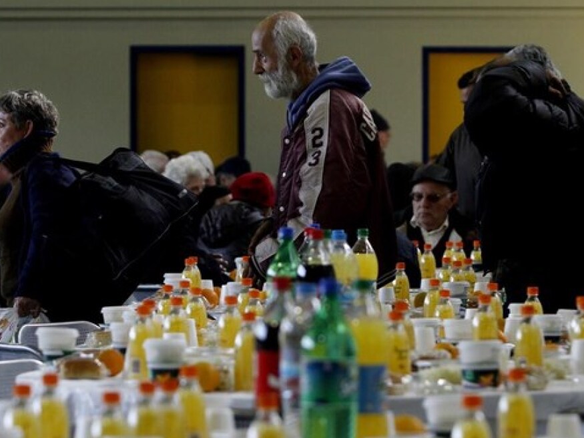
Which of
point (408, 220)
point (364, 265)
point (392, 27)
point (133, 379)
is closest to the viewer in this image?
point (133, 379)

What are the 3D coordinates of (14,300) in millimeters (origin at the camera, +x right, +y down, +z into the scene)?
(-1365, 399, 14277)

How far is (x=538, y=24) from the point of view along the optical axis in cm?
2997

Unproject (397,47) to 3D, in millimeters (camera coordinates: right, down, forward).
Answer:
(1099, -1784, 30233)

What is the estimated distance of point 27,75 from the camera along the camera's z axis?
30.8 meters

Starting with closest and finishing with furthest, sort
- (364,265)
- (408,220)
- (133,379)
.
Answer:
1. (133,379)
2. (364,265)
3. (408,220)

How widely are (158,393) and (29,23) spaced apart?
2353cm

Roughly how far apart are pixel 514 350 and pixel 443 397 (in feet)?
9.43

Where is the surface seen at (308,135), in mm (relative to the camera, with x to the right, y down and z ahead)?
(73, -383, 13283)

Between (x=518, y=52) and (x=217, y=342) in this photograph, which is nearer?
(x=217, y=342)

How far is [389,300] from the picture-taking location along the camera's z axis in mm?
13047

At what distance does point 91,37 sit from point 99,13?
0.32m

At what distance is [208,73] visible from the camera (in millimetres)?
31436

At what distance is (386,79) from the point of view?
30.3 meters

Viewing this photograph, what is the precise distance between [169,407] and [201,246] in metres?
13.3

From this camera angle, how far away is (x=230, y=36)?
30445mm

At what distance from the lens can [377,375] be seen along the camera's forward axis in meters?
7.65

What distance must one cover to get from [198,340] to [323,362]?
441cm

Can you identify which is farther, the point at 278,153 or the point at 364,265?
the point at 278,153

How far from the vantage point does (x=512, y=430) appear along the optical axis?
7.48 metres

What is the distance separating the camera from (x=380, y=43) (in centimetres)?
3018

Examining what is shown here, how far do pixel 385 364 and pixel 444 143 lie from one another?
23272 mm

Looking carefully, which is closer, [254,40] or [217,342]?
[217,342]
